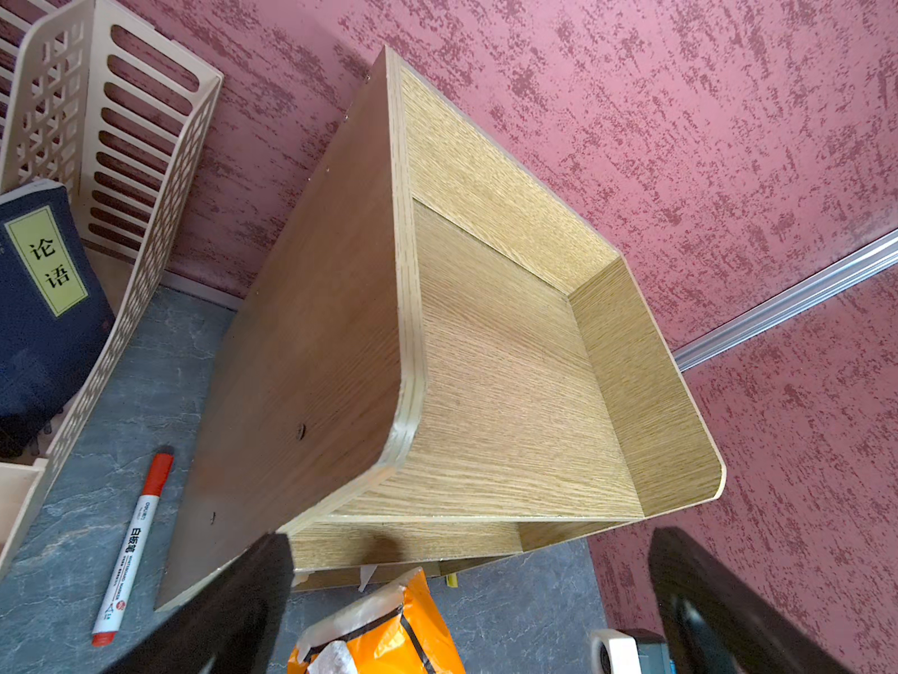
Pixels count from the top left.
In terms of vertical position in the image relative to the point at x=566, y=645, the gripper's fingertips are further up.
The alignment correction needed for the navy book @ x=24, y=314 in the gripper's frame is 35.6 centimetres to the left and 3.5 centimetres down.
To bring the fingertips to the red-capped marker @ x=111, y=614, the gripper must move 29.7 centimetres to the left, 24.5 centimetres down and 11.7 centimetres forward.
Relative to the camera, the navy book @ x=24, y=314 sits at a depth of 30.1 centimetres.
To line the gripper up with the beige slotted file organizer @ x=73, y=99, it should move 32.2 centimetres to the left and 10.9 centimetres up.
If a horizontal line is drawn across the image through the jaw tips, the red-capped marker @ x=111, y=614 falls below it.
